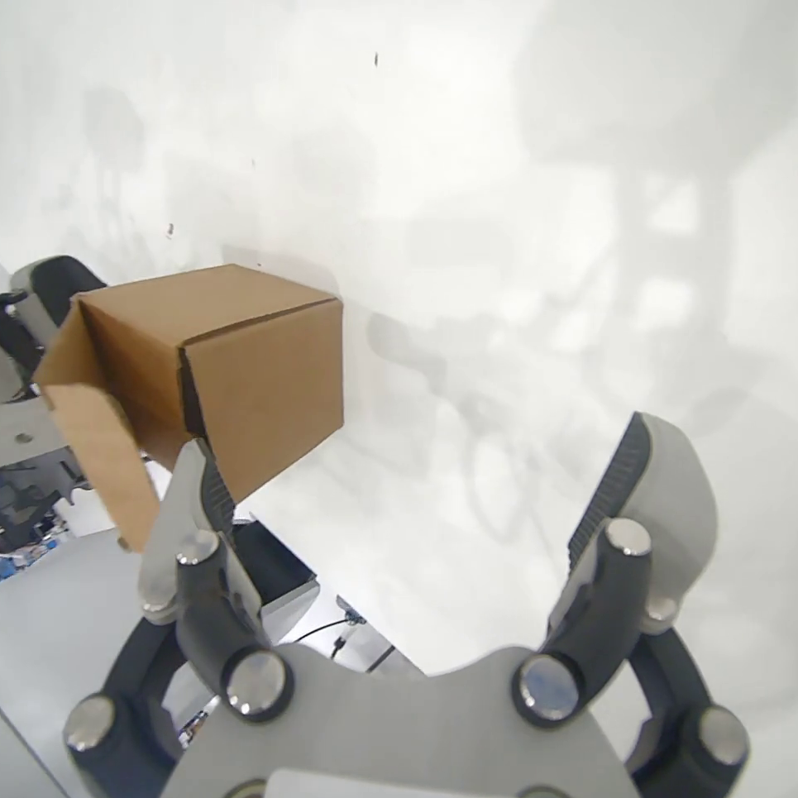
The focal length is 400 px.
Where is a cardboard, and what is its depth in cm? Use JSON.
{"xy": [228, 354], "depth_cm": 14.0}
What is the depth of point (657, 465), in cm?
7.9
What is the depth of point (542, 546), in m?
0.188
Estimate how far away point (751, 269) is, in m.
0.105
